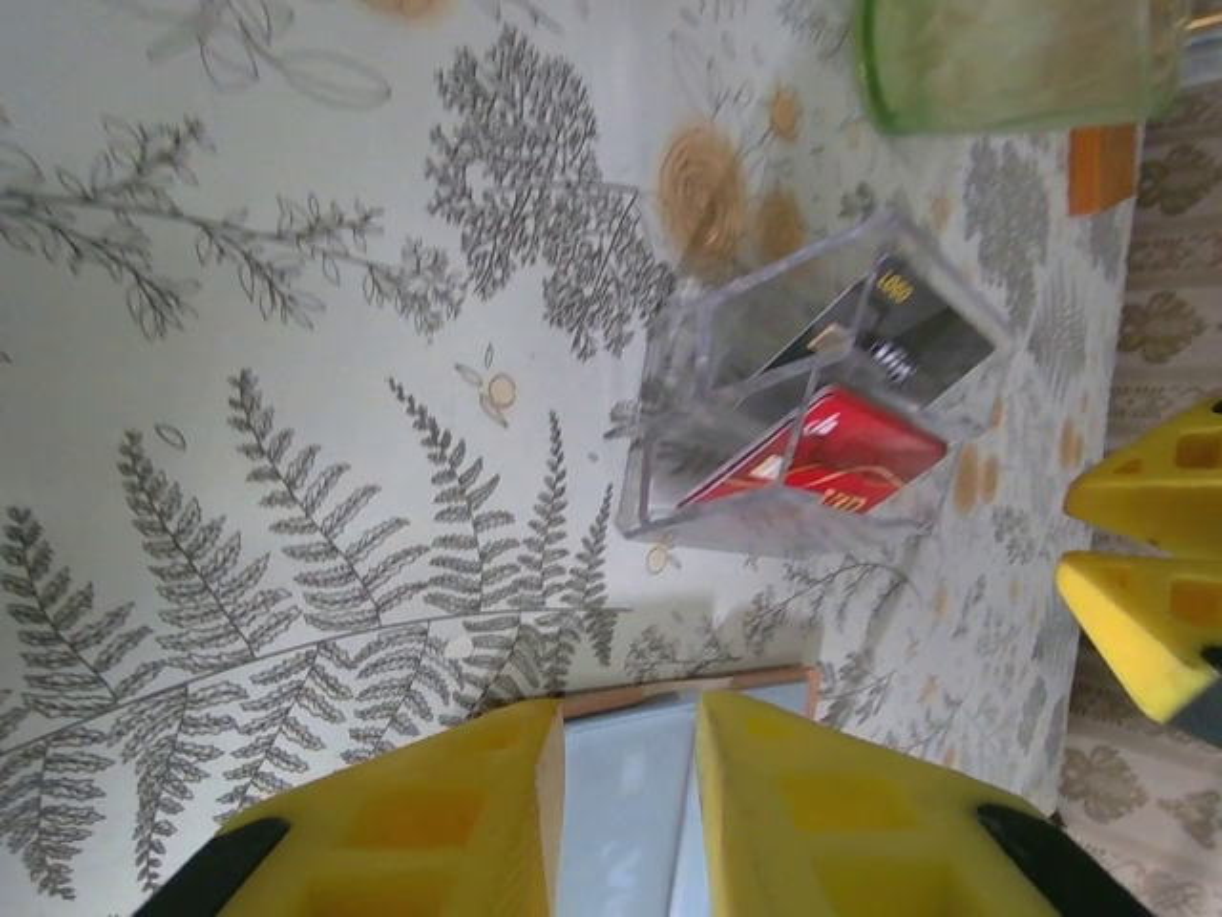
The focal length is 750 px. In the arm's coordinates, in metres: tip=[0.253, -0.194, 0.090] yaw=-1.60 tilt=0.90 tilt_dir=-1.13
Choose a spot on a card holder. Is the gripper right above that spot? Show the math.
Card holder: pixel (812, 390)
Where the gripper would land: (337, 617)
Error right in the image ≈ 0.098 m
Error up in the image ≈ 0.043 m
Image right, in the arm's axes = (cos(yaw), sin(yaw)) = (cos(-1.60), sin(-1.60)) = (-0.029, -1.000)
Image up, in the arm's axes = (-sin(yaw), cos(yaw)) = (1.000, -0.029)
Move = error right · image right + error up · image up = 0.098 · (-0.029, -1.000) + 0.043 · (1.000, -0.029) = (0.040, -0.099) m
New position = tip + move = (0.253, -0.194) + (0.040, -0.099) = (0.293, -0.293) m
Length of the move = √(0.040² + (-0.099)²) = 0.107 m
Lined up (within 0.02 m)? 0.107 ≥ 0.02, so no
